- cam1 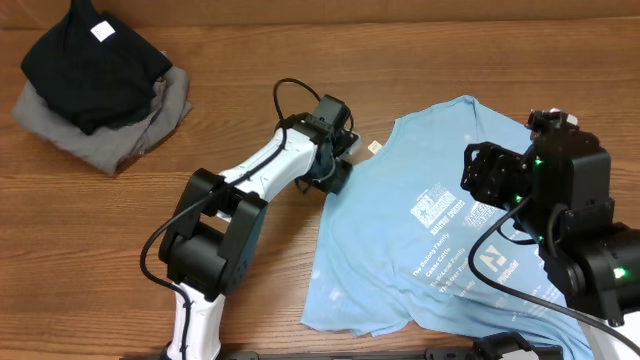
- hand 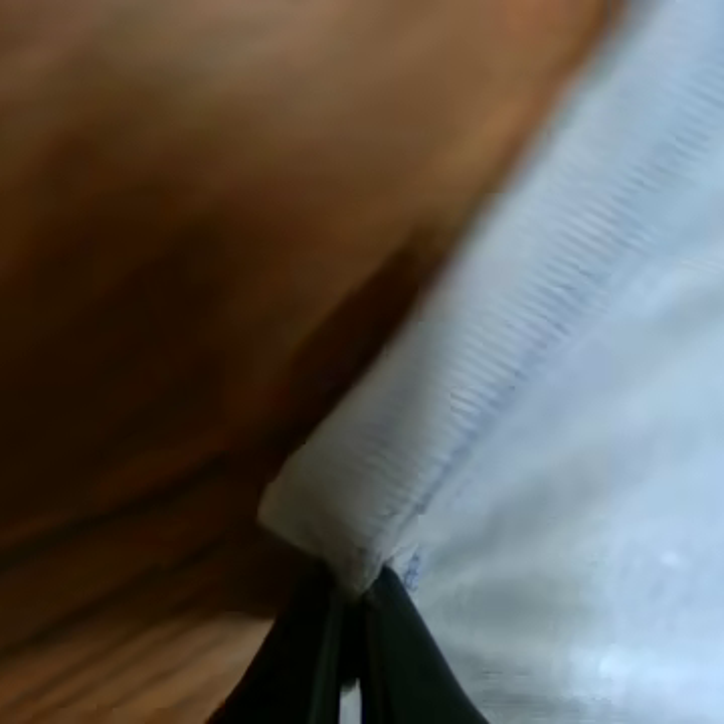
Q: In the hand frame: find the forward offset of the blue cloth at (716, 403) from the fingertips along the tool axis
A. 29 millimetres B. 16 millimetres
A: B. 16 millimetres
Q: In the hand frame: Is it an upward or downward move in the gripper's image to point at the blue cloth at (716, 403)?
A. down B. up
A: B. up
